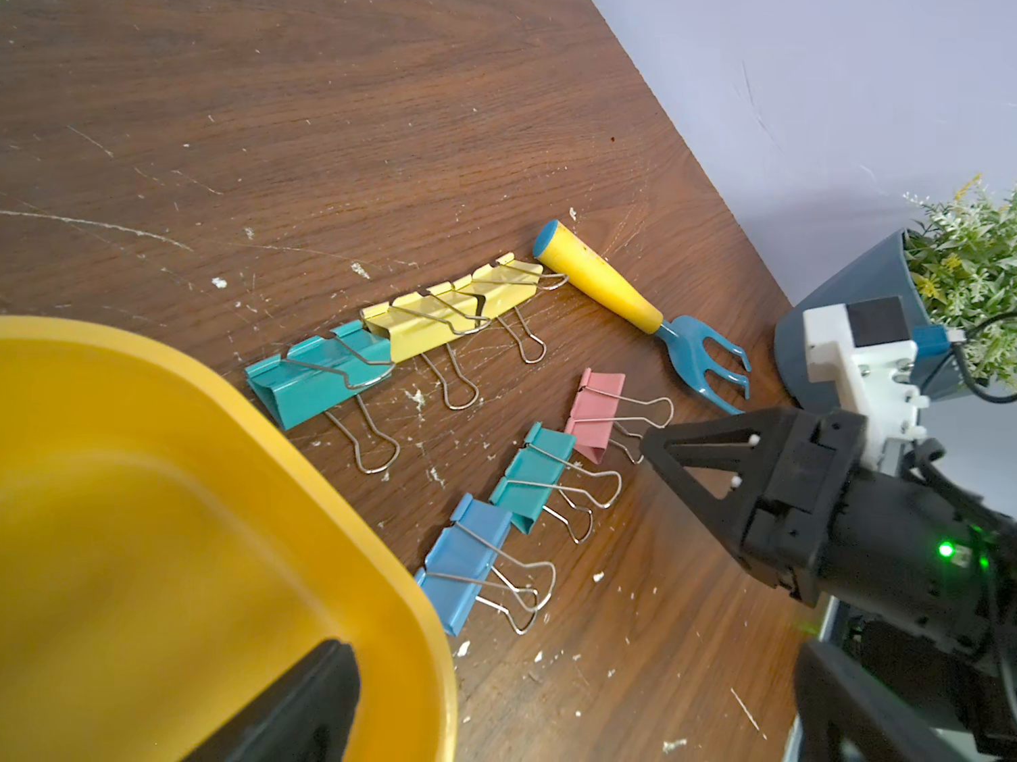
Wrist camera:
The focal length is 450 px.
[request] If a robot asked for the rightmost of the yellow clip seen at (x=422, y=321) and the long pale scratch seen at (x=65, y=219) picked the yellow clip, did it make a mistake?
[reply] no
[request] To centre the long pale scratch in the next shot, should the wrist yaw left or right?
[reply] left
